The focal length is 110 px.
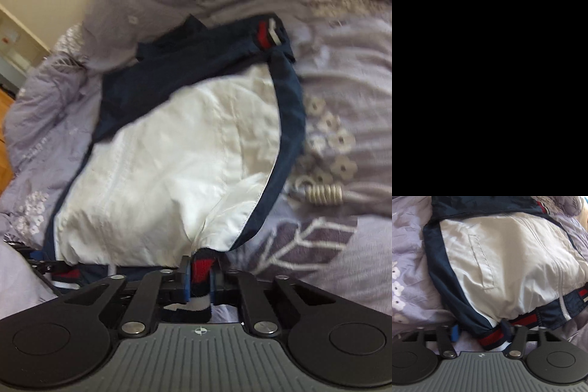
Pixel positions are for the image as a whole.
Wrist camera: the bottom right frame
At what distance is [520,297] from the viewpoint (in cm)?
15.5

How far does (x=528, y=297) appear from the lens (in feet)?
0.53

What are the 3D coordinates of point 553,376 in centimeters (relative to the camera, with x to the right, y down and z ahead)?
(3.2, 4.1, 3.7)

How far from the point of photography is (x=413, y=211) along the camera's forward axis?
0.713ft

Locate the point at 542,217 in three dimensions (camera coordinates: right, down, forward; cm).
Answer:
(19.7, -27.7, 30.7)

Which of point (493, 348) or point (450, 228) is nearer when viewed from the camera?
point (493, 348)

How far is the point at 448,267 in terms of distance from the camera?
15.7 centimetres

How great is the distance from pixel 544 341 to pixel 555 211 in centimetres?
67.1

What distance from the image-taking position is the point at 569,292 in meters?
0.20

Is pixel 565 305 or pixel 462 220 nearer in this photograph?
pixel 565 305

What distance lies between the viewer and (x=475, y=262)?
0.17 m

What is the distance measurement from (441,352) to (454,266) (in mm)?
131

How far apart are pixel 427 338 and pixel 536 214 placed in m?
0.46

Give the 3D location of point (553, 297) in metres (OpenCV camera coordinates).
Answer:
(0.113, 0.006, 0.178)

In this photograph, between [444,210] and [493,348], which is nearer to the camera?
[493,348]

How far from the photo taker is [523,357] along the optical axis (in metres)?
0.06

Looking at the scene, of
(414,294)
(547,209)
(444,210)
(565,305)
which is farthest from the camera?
(547,209)

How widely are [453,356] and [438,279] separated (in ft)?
0.37

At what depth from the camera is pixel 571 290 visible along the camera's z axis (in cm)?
19.5

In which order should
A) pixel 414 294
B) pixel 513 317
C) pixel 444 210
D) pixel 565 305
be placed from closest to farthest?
pixel 414 294, pixel 513 317, pixel 565 305, pixel 444 210

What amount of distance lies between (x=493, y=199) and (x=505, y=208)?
8.0 cm

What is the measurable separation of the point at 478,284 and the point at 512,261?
69 millimetres

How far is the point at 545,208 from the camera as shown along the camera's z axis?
32.9 cm
